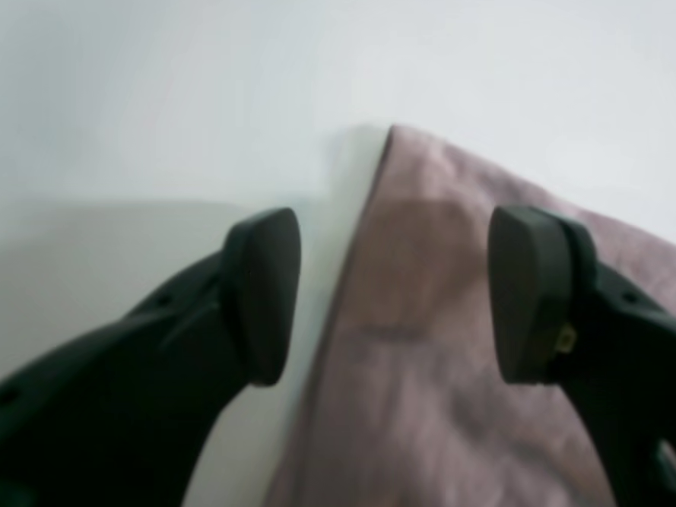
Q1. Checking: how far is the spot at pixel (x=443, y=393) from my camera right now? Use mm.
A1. 132 mm

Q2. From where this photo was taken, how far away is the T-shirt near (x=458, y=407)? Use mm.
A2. 131 mm

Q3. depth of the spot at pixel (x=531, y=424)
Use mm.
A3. 127 mm

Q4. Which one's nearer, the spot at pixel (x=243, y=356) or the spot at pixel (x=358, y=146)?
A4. the spot at pixel (x=243, y=356)

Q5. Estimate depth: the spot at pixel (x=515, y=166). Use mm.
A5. 136 mm

